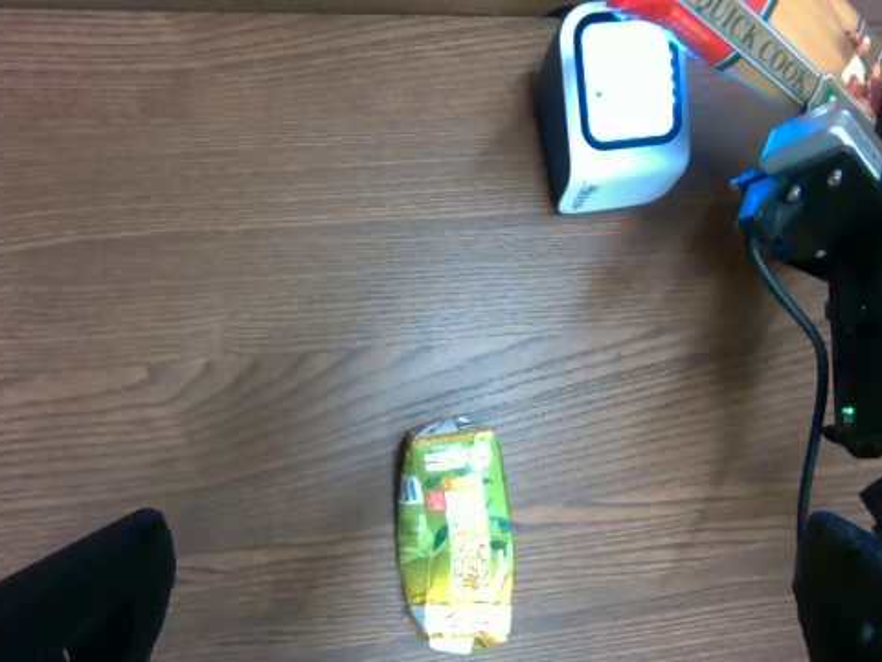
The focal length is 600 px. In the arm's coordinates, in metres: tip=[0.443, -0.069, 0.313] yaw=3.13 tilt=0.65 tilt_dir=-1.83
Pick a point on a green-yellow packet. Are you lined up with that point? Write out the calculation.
Green-yellow packet: pixel (456, 543)
Going straight down, the gripper lands at: (388, 461)
Offset right in the picture ≈ 0.042 m
Offset up in the picture ≈ -0.049 m
Picture right, in the arm's axes = (cos(yaw), sin(yaw)) = (cos(3.13), sin(3.13)) = (-1.000, 0.012)
Picture up, in the arm's axes = (-sin(yaw), cos(yaw)) = (-0.012, -1.000)
Move = offset right × picture right + offset up × picture up = 0.042 × (-1.000, 0.012) + (-0.049) × (-0.012, -1.000) = (-0.041, 0.050) m
Goal = tip + move = (0.443, -0.069) + (-0.041, 0.050) = (0.402, -0.019) m
Distance to move = √((-0.041)² + 0.050²) = 0.065 m
Lined up (within 0.02 m)? 0.065 ≥ 0.02, so no
